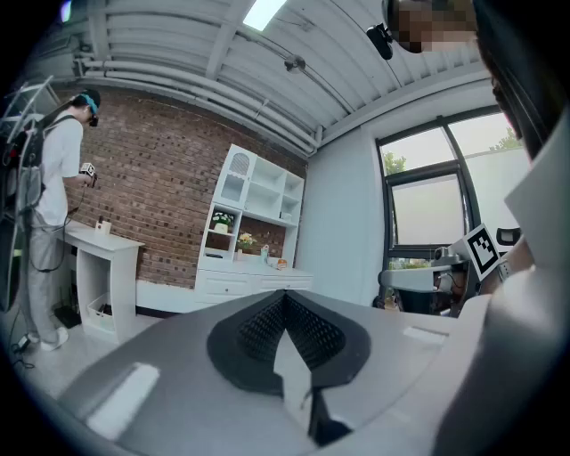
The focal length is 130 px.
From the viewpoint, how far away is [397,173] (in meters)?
1.267

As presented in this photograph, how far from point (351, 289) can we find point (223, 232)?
1.386 metres

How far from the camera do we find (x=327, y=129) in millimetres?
1907

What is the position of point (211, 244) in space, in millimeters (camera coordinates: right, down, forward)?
(-791, 209, 1352)

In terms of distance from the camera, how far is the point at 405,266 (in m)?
1.087

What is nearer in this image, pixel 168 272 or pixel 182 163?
pixel 168 272

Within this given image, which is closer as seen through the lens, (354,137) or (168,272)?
(168,272)

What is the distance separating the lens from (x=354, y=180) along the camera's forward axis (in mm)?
1497

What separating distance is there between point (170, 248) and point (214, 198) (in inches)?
27.88

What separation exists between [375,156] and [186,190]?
2237mm

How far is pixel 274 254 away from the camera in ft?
5.966

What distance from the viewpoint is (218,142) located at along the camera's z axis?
144.1 centimetres

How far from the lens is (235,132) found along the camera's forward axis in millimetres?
1578

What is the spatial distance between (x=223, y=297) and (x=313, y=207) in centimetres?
162.6

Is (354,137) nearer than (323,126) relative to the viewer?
Yes

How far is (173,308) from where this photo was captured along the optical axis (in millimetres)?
814

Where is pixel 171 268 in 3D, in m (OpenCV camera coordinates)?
(-1.143, 0.439, 1.093)

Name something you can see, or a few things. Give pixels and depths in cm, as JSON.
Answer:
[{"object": "desk", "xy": [253, 280], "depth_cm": 91.8}]
